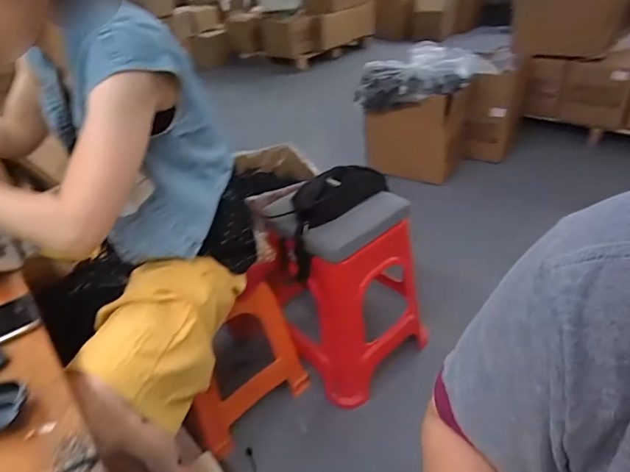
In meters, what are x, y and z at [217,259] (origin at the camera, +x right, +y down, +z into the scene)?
(-0.184, 0.044, 0.809)

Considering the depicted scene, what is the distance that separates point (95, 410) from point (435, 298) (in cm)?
127.3

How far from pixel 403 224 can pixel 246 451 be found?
2.341ft

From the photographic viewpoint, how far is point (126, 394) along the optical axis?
1.924 ft

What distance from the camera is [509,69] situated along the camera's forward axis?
7.331 ft

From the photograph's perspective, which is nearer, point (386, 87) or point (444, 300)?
point (444, 300)

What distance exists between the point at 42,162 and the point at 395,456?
1.878 m

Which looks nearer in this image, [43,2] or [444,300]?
[43,2]

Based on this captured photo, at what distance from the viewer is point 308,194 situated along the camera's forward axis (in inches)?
39.89

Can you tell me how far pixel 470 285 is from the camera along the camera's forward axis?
1631 millimetres

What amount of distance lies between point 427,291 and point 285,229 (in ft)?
2.421

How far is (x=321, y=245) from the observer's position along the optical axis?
101.6cm

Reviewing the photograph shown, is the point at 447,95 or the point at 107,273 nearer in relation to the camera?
the point at 107,273

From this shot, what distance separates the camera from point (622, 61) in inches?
80.71

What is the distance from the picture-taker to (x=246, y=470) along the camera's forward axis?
3.580 ft

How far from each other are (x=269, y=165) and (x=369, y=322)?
2.802 ft

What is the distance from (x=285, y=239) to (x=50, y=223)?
604 millimetres

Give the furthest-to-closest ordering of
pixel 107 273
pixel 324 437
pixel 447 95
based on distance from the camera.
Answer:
pixel 447 95 → pixel 324 437 → pixel 107 273

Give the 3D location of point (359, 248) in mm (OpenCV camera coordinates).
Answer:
(106, 29, 1016)

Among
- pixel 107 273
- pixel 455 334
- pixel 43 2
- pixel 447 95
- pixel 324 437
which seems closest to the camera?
pixel 43 2

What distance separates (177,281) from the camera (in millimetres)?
712

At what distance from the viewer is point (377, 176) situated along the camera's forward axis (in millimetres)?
1143

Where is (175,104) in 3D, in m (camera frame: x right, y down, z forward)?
(-0.226, -0.213, 0.694)
